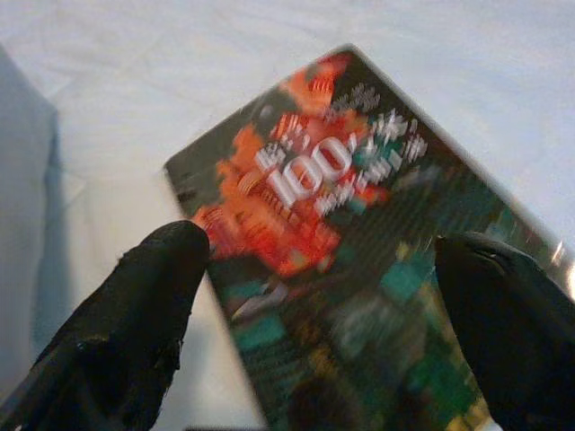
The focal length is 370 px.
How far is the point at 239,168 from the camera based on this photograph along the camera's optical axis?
0.653 feet

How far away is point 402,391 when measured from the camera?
0.122 meters

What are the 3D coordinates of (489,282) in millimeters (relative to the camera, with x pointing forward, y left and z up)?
(75, -40, -14)

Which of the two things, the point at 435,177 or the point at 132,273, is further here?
the point at 435,177

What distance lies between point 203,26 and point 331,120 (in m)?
0.284

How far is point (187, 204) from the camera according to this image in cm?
20.6

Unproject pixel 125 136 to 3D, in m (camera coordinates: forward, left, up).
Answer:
(0.282, 0.128, 0.062)

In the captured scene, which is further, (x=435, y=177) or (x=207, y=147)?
(x=207, y=147)

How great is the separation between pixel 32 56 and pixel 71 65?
4.2cm

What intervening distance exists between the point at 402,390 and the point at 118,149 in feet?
0.815

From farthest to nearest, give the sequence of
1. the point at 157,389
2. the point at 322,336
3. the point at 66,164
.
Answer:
the point at 66,164, the point at 322,336, the point at 157,389

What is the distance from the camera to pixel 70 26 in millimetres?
383

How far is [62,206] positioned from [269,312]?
0.162 meters

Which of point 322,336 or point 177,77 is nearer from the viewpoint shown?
point 322,336

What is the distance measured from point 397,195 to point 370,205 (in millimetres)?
12

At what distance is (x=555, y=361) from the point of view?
0.195 feet

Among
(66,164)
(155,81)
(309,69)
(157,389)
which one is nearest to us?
(157,389)

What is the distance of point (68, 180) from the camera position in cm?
24.4

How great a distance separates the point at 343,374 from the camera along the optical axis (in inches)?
5.15

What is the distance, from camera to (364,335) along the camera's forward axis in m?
0.134

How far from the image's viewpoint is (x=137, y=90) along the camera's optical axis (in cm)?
32.1

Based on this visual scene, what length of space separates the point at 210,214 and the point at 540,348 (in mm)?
156

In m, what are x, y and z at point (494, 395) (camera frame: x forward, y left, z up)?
(0.073, -0.041, -0.036)
